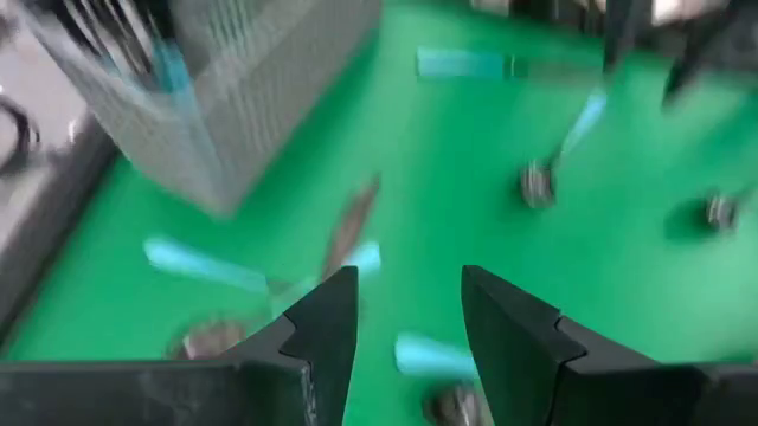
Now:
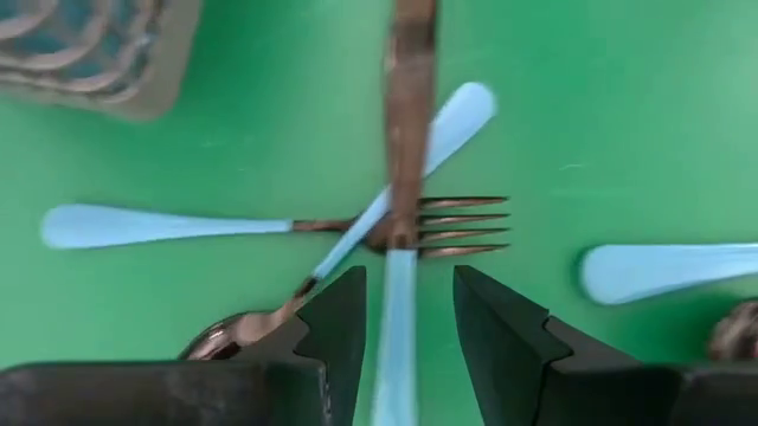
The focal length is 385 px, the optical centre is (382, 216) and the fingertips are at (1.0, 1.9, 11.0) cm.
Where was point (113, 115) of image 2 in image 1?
[206, 213]
